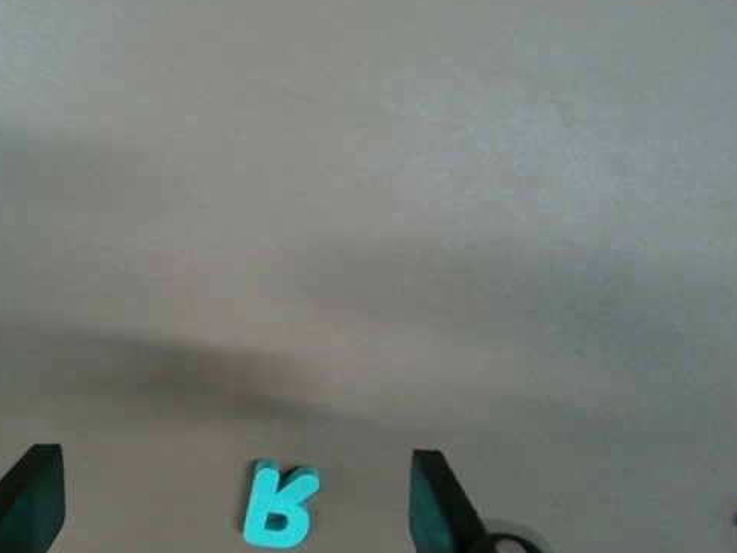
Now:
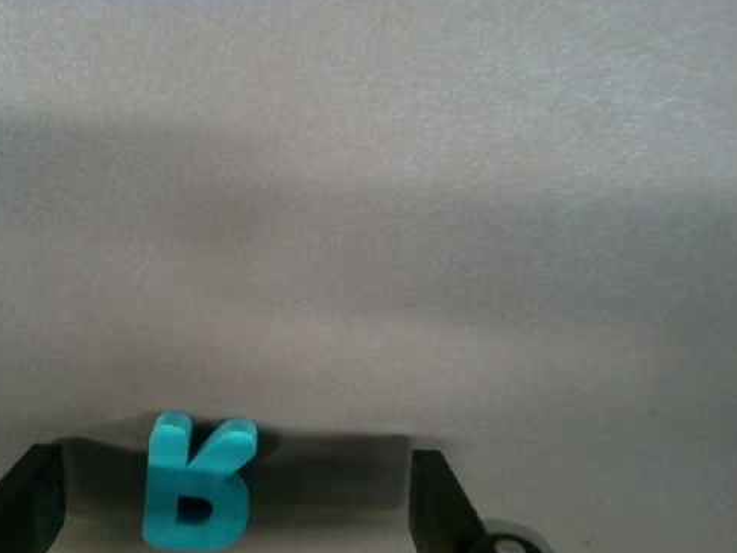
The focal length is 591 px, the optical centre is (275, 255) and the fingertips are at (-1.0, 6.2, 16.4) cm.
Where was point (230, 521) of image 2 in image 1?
[299, 529]
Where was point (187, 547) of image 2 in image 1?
[269, 543]
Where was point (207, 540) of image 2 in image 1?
[282, 539]
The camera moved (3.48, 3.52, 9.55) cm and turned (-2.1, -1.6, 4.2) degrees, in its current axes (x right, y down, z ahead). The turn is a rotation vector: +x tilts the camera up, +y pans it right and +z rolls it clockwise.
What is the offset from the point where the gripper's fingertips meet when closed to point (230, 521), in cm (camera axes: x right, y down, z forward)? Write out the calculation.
Match in image 1: (299, 529)
Lens distortion: small
With the camera's turn undone = (299, 529) rotated by (2.1, 1.6, -4.2) degrees = (334, 501)
Disparity in x = 334 - 230 = 104 px
Pixels from centre = 334 - 275 = 59 px
Depth = (focal length * move right - pixels from centre * move ahead) / disparity = (591 * 3.48 - 59 * 9.55) / 104 = (2056.68 - 563.45) / 104 = 1493.23 / 104 = 14.4 cm
Right of the camera = (x - centre x) * depth / focal length = (230 - 275) * 14.4 / 591 = -1.1 cm
Down from the camera = (y - centre y) * depth / focal length = (521 - 255) * 14.4 / 591 = 6.5 cm
Offset = (right, down, depth) - fingertips = (-1.1, 6.5, 14.4) - (-1.0, 6.2, 16.4) = (-0.1, 0.3, -2.0) cm
Would the fingertips close on that exact spot? yes
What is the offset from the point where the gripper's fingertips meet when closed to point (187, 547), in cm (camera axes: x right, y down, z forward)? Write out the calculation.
Match in image 1: (269, 543)
Lens distortion: small
With the camera's turn undone = (269, 543) rotated by (2.1, 1.6, -4.2) degrees = (305, 516)
Disparity in x = 305 - 187 = 118 px
Pixels from centre = 305 - 275 = 30 px
Depth = (focal length * move right - pixels from centre * move ahead) / disparity = (591 * 3.48 - 30 * 9.55) / 118 = (2056.68 - 286.5) / 118 = 1770.18 / 118 = 15.0 cm
Right of the camera = (x - centre x) * depth / focal length = (187 - 275) * 15.0 / 591 = -2.2 cm
Down from the camera = (y - centre y) * depth / focal length = (547 - 255) * 15.0 / 591 = 7.4 cm
Offset = (right, down, depth) - fingertips = (-2.2, 7.4, 15.0) - (-1.0, 6.2, 16.4) = (-1.2, 1.2, -1.4) cm
Would the fingertips close on that exact spot? maybe
